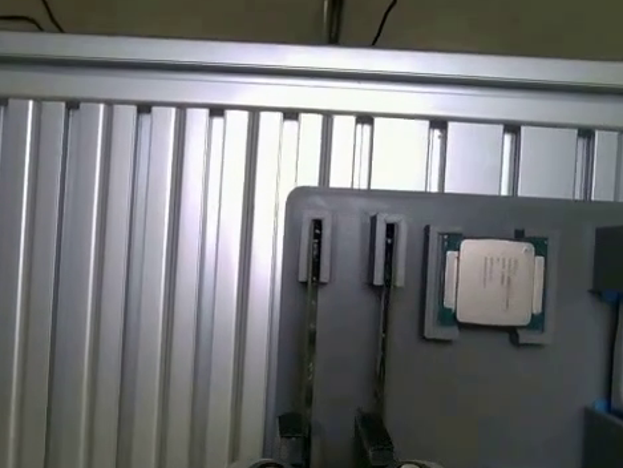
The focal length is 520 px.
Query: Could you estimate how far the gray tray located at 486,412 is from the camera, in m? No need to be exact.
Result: 0.27 meters
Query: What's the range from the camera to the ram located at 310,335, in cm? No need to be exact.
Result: 26 centimeters
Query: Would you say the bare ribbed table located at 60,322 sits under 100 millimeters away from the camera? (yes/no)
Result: no
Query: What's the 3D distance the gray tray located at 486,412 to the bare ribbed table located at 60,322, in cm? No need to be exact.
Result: 23 centimeters
